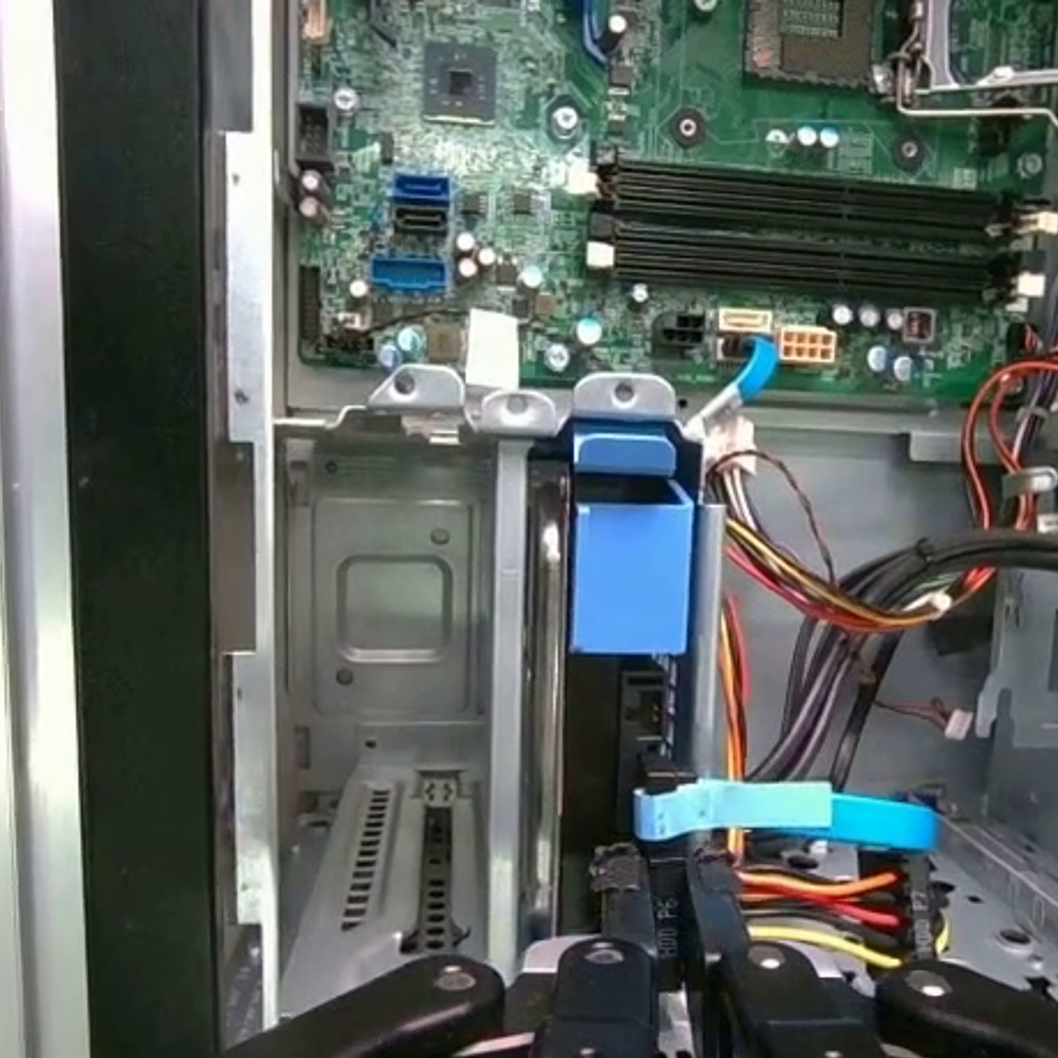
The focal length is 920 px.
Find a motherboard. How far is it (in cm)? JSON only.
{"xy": [658, 183], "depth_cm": 28.3}
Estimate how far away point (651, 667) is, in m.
0.164
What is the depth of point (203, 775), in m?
0.135
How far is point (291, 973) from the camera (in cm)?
18.4
